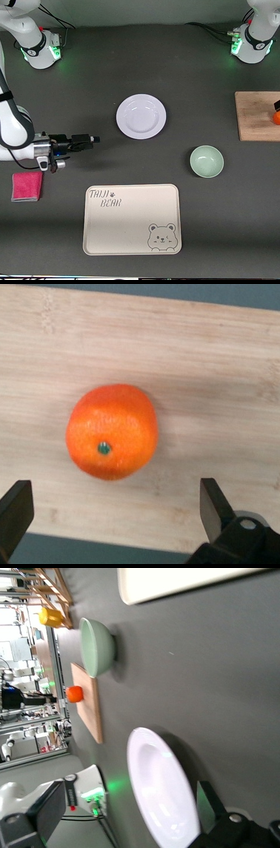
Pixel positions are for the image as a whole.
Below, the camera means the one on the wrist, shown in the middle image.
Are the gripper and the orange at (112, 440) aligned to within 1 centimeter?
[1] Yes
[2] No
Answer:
[2]
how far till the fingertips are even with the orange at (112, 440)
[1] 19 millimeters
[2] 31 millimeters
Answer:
[2]
